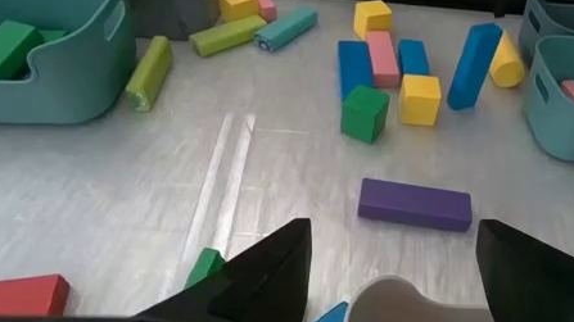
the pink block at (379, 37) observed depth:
417 mm
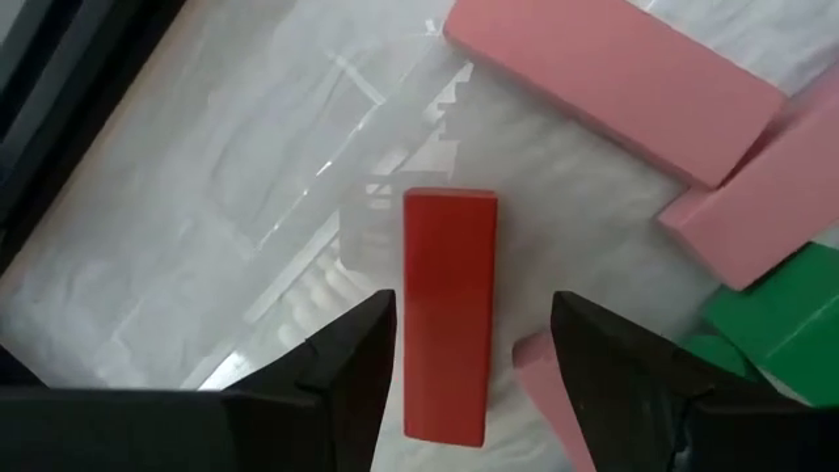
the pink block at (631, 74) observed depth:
96 mm
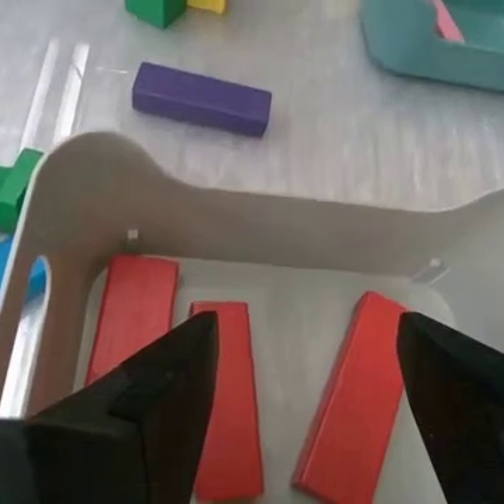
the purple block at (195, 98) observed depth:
245 mm
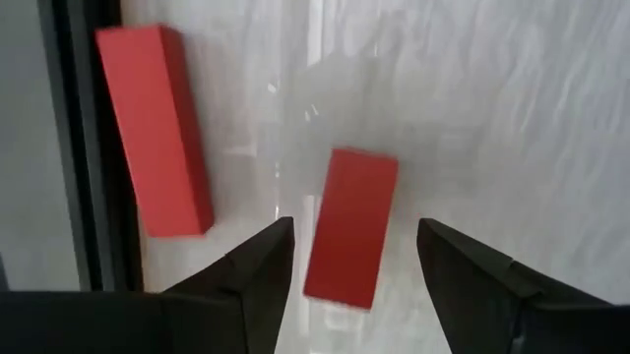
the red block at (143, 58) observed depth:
124 mm
